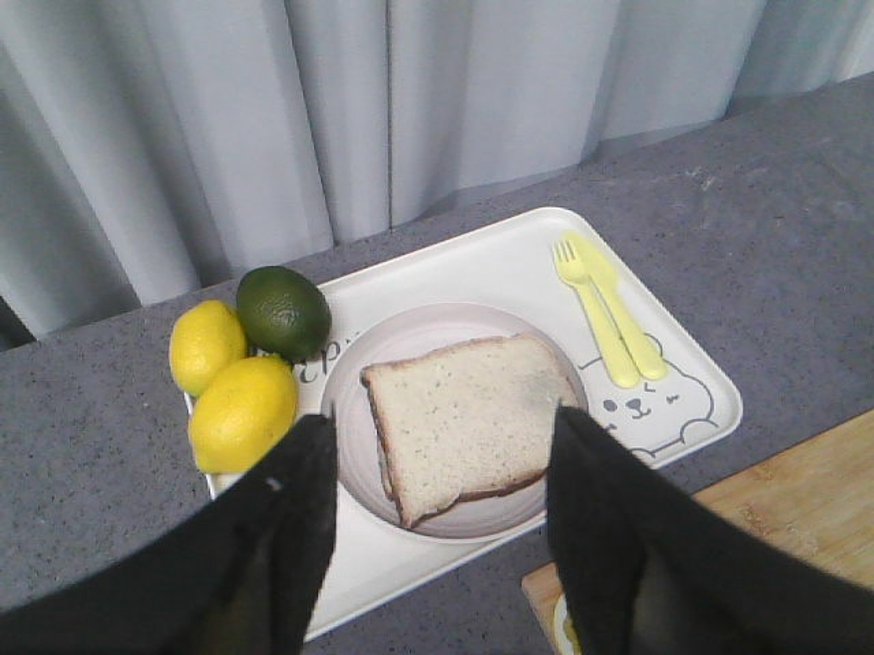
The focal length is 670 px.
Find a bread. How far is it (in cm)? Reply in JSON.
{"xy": [466, 410], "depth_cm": 45.7}
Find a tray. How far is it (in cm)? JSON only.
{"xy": [663, 419], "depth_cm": 50.1}
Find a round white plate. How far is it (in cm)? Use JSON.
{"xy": [426, 328], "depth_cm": 55.2}
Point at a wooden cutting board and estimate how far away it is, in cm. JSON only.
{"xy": [806, 501], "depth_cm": 44.6}
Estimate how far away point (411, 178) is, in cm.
62.3
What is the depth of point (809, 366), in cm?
53.1
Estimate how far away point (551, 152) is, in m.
0.69
